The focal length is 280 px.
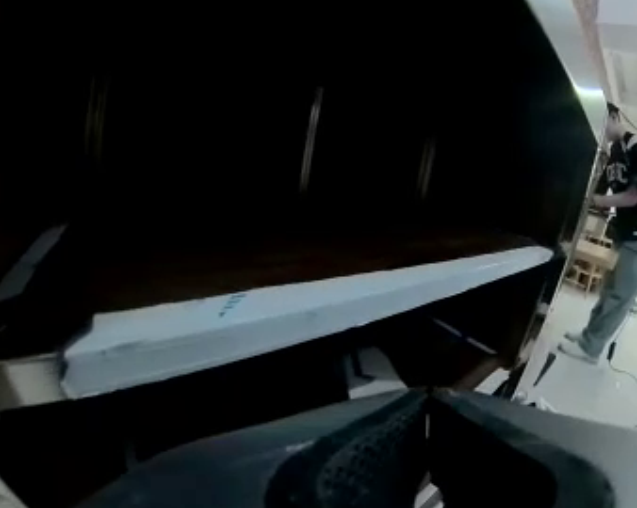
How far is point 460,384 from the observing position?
1.587ft

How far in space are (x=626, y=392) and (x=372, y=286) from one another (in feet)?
6.68

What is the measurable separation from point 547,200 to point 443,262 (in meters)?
0.41

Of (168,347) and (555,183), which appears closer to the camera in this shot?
(168,347)

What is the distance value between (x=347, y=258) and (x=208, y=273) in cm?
11.1

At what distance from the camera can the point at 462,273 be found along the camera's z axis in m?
0.25

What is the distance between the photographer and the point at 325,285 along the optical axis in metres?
0.19

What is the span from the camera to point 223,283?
0.18 m

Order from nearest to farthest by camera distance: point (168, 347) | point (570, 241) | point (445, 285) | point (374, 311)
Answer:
point (168, 347) < point (374, 311) < point (445, 285) < point (570, 241)

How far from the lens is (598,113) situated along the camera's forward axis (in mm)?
284

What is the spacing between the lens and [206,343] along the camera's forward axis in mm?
137

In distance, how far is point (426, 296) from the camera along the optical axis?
8.71 inches

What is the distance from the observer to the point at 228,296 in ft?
0.52

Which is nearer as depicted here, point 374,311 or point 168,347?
point 168,347

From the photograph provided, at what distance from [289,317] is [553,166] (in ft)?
1.97

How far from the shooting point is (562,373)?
3.831 ft

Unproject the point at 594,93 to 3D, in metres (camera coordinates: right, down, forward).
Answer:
(0.375, -0.251, 0.249)

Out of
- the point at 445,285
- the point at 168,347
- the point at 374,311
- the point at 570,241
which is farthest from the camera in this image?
the point at 570,241

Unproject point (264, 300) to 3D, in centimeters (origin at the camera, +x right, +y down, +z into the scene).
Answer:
(-3.0, 2.5, 16.2)

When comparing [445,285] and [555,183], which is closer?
[445,285]

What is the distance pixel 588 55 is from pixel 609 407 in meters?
1.77

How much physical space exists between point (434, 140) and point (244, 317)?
0.74 m

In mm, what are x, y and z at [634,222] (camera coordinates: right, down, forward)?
(1700, -198, 927)
